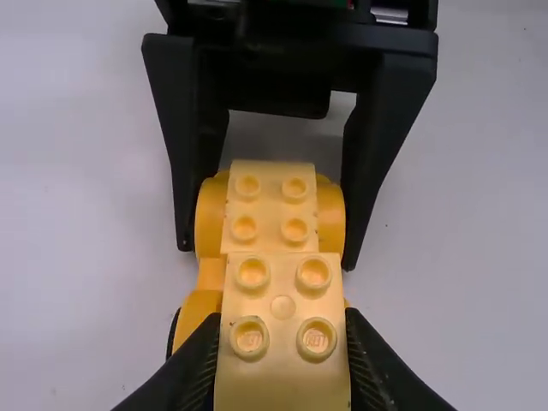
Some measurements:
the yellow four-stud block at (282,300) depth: 3.4 inches
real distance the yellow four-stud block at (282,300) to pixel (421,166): 5.0 inches
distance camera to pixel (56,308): 5.1 inches
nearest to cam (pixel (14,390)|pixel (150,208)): Pixel (14,390)
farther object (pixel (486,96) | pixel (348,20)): Pixel (486,96)
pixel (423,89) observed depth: 4.3 inches
